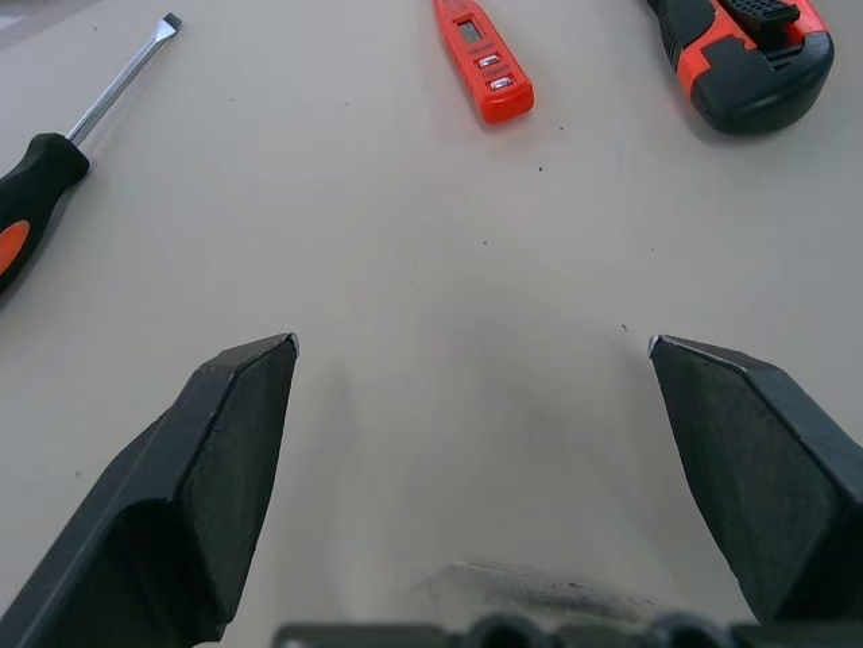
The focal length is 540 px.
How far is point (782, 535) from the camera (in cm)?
6.5
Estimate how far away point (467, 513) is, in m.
0.104
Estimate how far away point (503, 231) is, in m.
0.137
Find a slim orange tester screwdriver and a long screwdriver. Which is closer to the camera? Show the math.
Slim orange tester screwdriver: pixel (499, 84), depth ≈ 15.4 cm
Long screwdriver: pixel (51, 165), depth ≈ 18.6 cm
Comparison: 15.4 < 18.6
Answer: slim orange tester screwdriver
